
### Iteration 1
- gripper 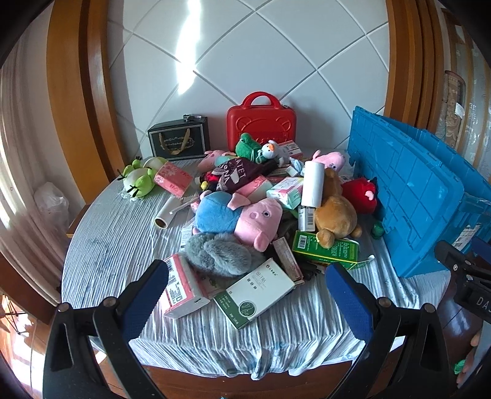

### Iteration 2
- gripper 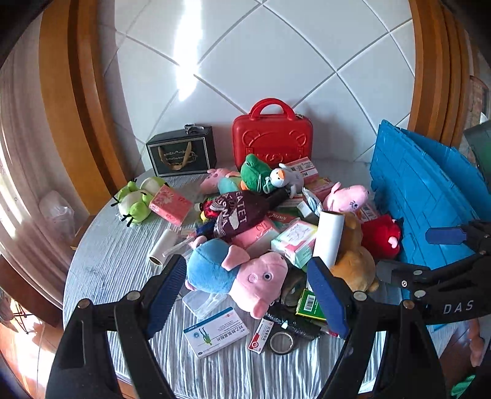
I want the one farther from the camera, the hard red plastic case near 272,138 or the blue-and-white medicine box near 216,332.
the hard red plastic case
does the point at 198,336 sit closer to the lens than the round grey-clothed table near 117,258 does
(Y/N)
Y
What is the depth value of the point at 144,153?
about 826mm
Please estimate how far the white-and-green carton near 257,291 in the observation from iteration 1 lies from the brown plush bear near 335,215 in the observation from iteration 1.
about 226mm
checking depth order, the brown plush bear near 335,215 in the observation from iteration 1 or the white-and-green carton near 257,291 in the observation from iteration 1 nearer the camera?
the white-and-green carton
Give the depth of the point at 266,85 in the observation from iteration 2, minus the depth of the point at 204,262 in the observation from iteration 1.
306mm
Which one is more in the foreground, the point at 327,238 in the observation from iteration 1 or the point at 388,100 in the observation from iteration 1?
the point at 327,238 in the observation from iteration 1
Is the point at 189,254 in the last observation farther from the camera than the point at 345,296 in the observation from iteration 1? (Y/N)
Y
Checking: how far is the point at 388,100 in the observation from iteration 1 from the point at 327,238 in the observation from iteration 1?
about 1006mm
